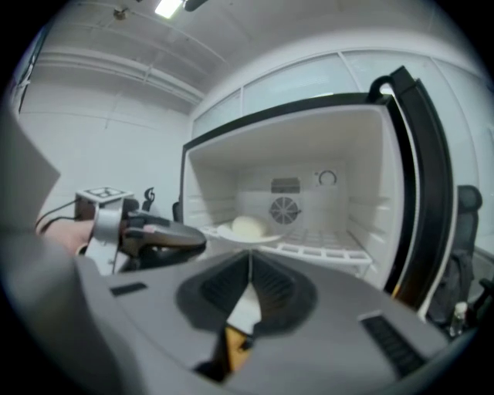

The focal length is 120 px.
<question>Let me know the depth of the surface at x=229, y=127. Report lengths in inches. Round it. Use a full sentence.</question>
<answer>The distance between the lens and the surface at x=229, y=127 is 7 in.</answer>
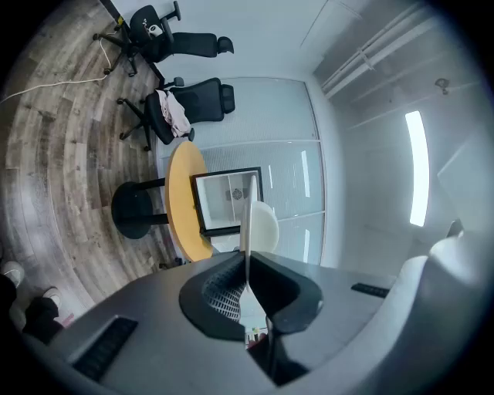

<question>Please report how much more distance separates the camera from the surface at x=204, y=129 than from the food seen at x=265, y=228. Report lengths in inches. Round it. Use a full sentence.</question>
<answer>Relative to the camera, the surface at x=204, y=129 is deeper than the food seen at x=265, y=228 by 46 in.</answer>
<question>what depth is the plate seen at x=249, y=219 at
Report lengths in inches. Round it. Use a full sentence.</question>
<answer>The estimated depth of the plate seen at x=249, y=219 from the camera is 4 in.</answer>
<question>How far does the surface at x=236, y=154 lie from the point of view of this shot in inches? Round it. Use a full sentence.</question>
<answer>The depth of the surface at x=236, y=154 is 54 in.</answer>
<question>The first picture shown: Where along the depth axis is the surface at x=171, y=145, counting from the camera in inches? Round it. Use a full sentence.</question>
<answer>From the look of it, the surface at x=171, y=145 is 63 in from the camera.</answer>
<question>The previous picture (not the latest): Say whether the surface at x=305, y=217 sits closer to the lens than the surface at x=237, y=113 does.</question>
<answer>yep</answer>
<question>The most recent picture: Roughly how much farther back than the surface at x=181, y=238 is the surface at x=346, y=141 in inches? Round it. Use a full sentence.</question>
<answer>The depth of the surface at x=346, y=141 minus the depth of the surface at x=181, y=238 comes out to 40 in.</answer>
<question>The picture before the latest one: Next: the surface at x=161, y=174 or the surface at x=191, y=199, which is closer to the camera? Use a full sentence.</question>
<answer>Depth-wise, of the surface at x=161, y=174 and the surface at x=191, y=199, the nearer is the surface at x=191, y=199.</answer>
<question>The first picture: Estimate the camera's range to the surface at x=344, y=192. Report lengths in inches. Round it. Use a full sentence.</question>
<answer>From the lens, the surface at x=344, y=192 is about 10 in away.</answer>
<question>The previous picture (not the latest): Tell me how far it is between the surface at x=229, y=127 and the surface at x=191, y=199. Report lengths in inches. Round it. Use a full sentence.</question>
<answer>From the surface at x=229, y=127 to the surface at x=191, y=199 it is 7 in.</answer>
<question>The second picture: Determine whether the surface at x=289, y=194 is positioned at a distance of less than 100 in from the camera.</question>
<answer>yep</answer>
